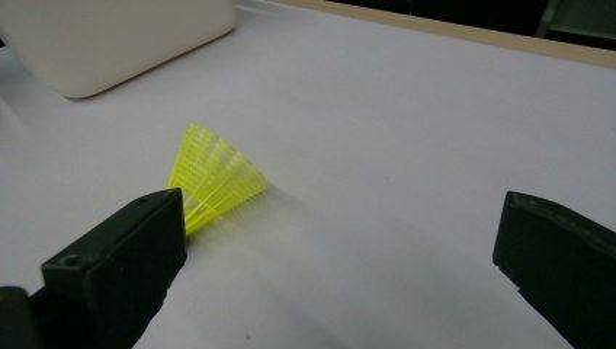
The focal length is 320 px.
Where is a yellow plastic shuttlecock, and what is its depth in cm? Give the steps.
Position in the image: (218, 179)
Endpoints: (184, 137), (228, 209)
Size in the image = √((228 - 184)² + (209 - 137)²) = 84 px
True size ≈ 5.1 cm
Distance from the camera = focal length × true size / size in the image = 320 × 5.1 / 84 = 19.4 cm
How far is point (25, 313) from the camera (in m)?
0.049
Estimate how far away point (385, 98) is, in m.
0.288
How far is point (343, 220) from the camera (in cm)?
19.9
